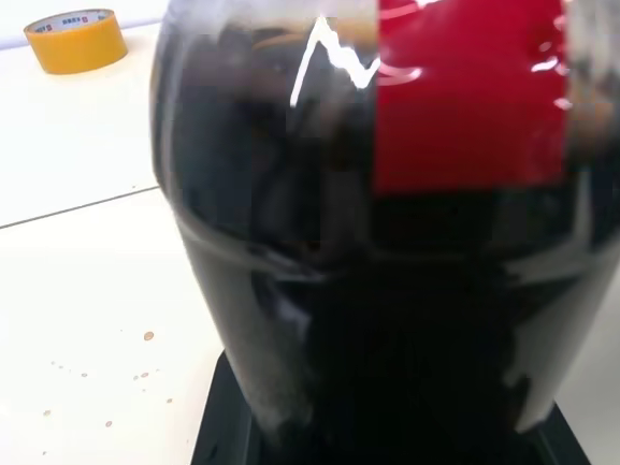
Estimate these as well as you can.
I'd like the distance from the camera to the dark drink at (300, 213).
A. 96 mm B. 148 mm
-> A
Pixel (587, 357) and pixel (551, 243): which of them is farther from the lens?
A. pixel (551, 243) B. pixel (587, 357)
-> B
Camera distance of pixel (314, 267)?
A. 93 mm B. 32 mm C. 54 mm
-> A
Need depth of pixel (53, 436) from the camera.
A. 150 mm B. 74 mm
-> A
